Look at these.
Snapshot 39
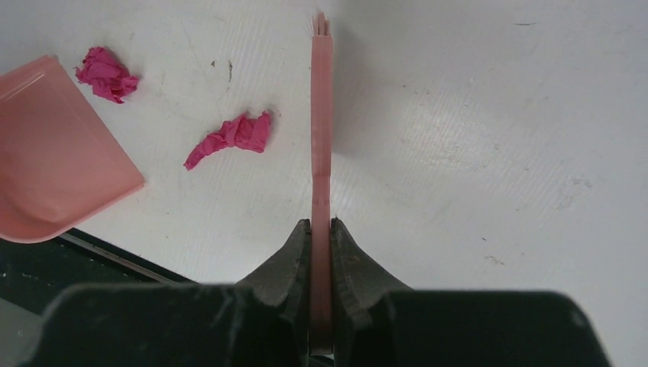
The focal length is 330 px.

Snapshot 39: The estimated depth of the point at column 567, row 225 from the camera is 27.6 centimetres.
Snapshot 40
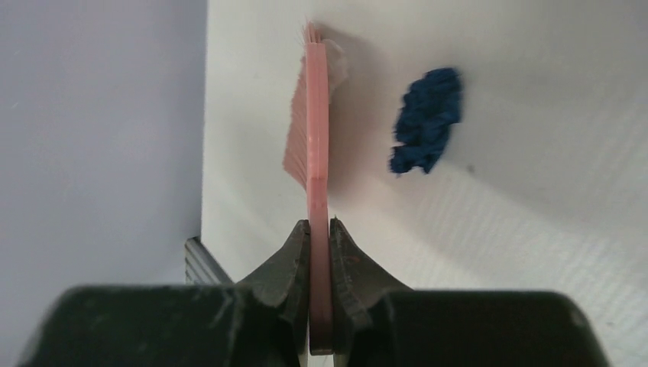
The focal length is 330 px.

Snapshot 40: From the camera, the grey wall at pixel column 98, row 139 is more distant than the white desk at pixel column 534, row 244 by 20.0 centimetres.
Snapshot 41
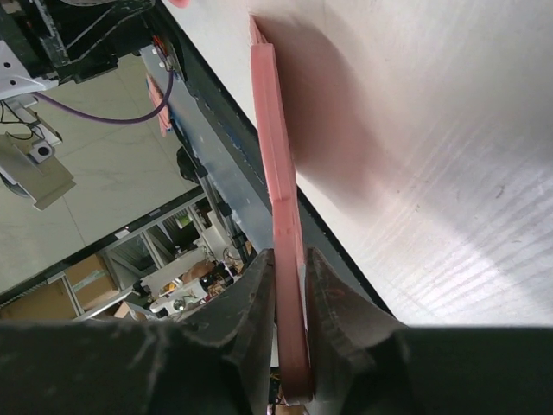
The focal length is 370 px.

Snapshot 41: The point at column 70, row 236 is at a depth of 274.5 centimetres.
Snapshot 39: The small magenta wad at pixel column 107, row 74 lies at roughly 29.2 centimetres from the camera.
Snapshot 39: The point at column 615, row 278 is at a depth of 28.4 centimetres.
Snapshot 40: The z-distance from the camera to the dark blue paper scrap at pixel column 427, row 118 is 17.6 centimetres.
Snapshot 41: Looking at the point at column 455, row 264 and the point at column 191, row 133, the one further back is the point at column 191, row 133.
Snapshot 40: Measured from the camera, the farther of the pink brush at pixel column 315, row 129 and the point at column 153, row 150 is the point at column 153, row 150.
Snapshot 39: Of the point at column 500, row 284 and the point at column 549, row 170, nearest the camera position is the point at column 549, row 170.
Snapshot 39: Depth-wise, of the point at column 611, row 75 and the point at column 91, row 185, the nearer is the point at column 611, row 75.
